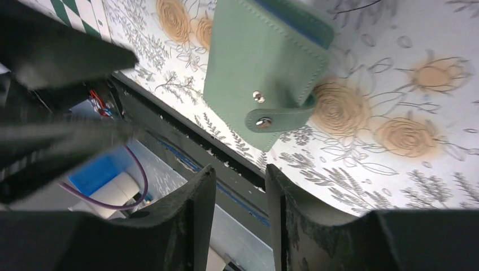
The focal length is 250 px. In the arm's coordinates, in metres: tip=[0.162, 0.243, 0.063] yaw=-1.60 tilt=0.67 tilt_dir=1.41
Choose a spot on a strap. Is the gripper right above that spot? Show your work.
Strap: pixel (286, 118)
Spot straight below the gripper: (290, 117)
Offset right in the image ≈ 0.008 m
Offset up in the image ≈ 0.020 m
Image right, in the arm's axes = (cos(yaw), sin(yaw)) = (cos(-1.60), sin(-1.60)) = (-0.029, -1.000)
Image up, in the arm's axes = (-sin(yaw), cos(yaw)) = (1.000, -0.029)
Move = offset right × image right + offset up × image up = 0.008 × (-0.029, -1.000) + 0.020 × (1.000, -0.029) = (0.020, -0.009) m
Target = tip + move = (0.162, 0.243) + (0.020, -0.009) = (0.182, 0.234) m
Length of the move = √(0.020² + (-0.009)²) = 0.022 m
Lined up (within 0.02 m)? 0.022 ≥ 0.02, so no
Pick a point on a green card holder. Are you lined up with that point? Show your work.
Green card holder: pixel (268, 61)
Spot straight below the gripper: (290, 117)
Offset right in the image ≈ -0.010 m
Offset up in the image ≈ 0.050 m
Image right, in the arm's axes = (cos(yaw), sin(yaw)) = (cos(-1.60), sin(-1.60)) = (-0.029, -1.000)
Image up, in the arm's axes = (-sin(yaw), cos(yaw)) = (1.000, -0.029)
Move = offset right × image right + offset up × image up = -0.010 × (-0.029, -1.000) + 0.050 × (1.000, -0.029) = (0.050, 0.009) m
Target = tip + move = (0.162, 0.243) + (0.050, 0.009) = (0.212, 0.252) m
Length of the move = √(0.050² + 0.009²) = 0.051 m
Lined up (within 0.02 m)? 0.051 ≥ 0.02, so no
